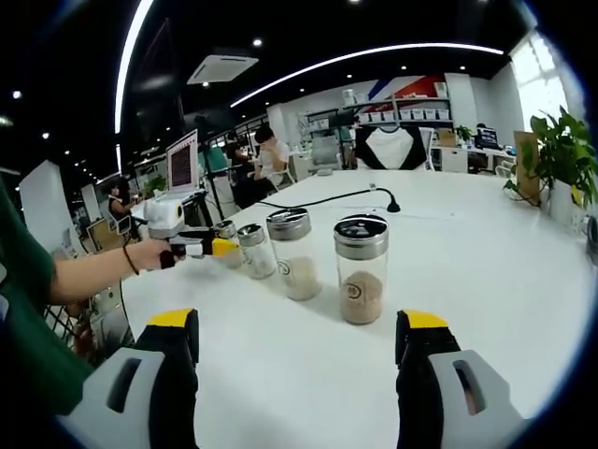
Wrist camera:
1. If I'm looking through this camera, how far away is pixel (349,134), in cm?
361.9 centimetres
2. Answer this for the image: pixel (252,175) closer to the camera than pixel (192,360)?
no
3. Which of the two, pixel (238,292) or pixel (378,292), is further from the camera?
pixel (238,292)
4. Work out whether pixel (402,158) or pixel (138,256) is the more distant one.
pixel (402,158)
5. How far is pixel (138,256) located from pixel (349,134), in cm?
407.0 centimetres
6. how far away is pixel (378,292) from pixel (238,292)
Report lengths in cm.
22.3 centimetres
